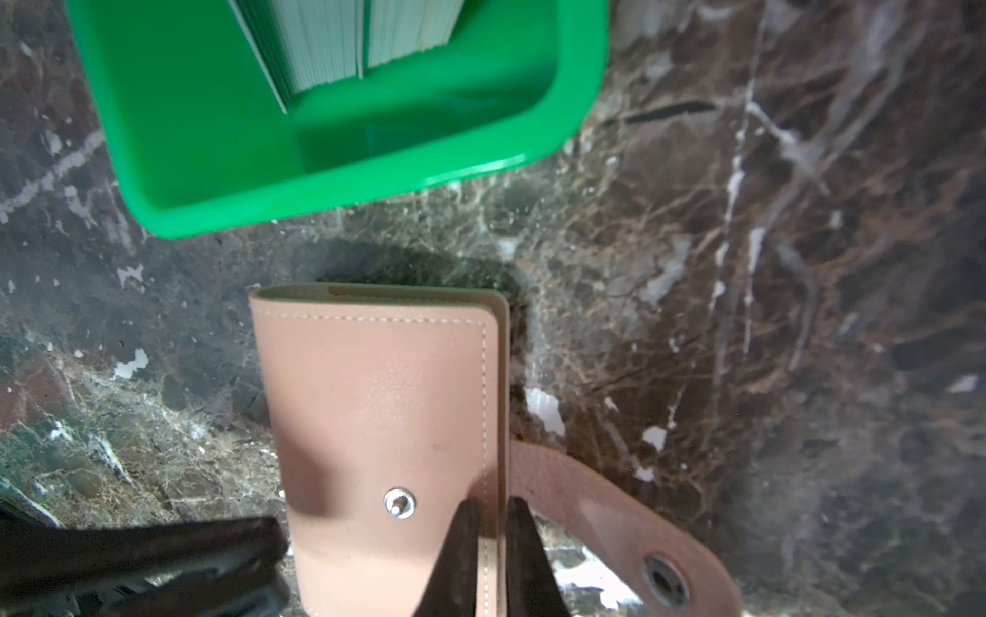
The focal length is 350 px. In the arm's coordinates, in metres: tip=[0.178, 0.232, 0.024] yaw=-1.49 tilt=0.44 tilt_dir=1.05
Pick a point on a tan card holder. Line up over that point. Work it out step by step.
Tan card holder: at (385, 363)
Spot straight below the gripper: (501, 484)
Gap right in the image: about -0.025 m
Gap up in the image: about 0.041 m
Image right, in the arm's axes = (cos(yaw), sin(yaw)) = (cos(-1.49), sin(-1.49)) = (0.081, -0.997)
Image up, in the arm's axes = (-sin(yaw), cos(yaw)) = (0.997, 0.081)
Move = gap right * image right + gap up * image up = -0.025 * (0.081, -0.997) + 0.041 * (0.997, 0.081) = (0.039, 0.028) m
Target = tip + move = (0.178, 0.232) + (0.039, 0.028) = (0.217, 0.260) m
Distance to move = sqrt(0.039^2 + 0.028^2) = 0.048 m
Lined up before the move (within 0.02 m)? 0.048 >= 0.02, so no
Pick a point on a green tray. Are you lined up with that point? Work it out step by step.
Green tray: at (470, 108)
Spot straight below the gripper: (501, 484)
Gap right in the image: about -0.008 m
Gap up in the image: about 0.099 m
Image right, in the arm's axes = (cos(yaw), sin(yaw)) = (cos(-1.49), sin(-1.49)) = (0.081, -0.997)
Image up, in the arm's axes = (-sin(yaw), cos(yaw)) = (0.997, 0.081)
Move = gap right * image right + gap up * image up = -0.008 * (0.081, -0.997) + 0.099 * (0.997, 0.081) = (0.098, 0.016) m
Target = tip + move = (0.178, 0.232) + (0.098, 0.016) = (0.276, 0.248) m
Distance to move = sqrt(0.098^2 + 0.016^2) = 0.099 m
Lined up (within 0.02 m)? 0.099 >= 0.02, so no
